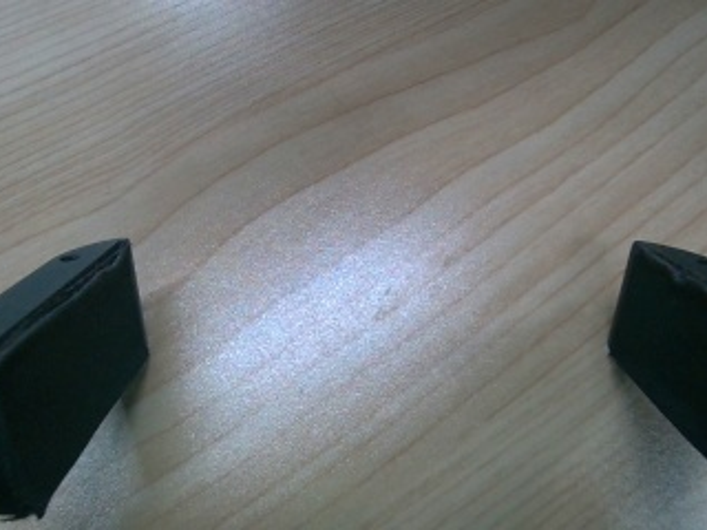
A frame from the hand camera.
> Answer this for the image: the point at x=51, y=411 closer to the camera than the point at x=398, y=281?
Yes
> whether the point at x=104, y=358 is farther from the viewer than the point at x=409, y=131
No
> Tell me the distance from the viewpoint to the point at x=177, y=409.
~9.2 cm
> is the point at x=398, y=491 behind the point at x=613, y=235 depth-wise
No
